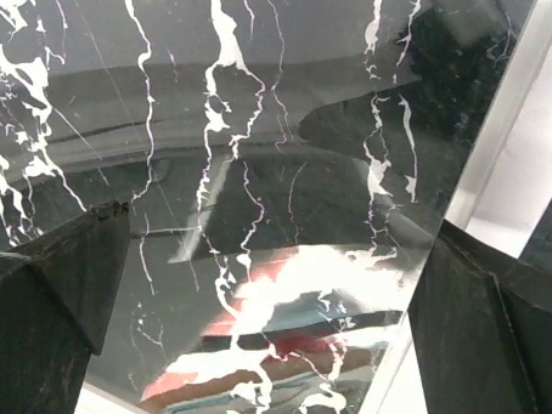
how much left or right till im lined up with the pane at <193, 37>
2.5 cm left
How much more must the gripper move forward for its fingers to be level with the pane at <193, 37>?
7.2 cm
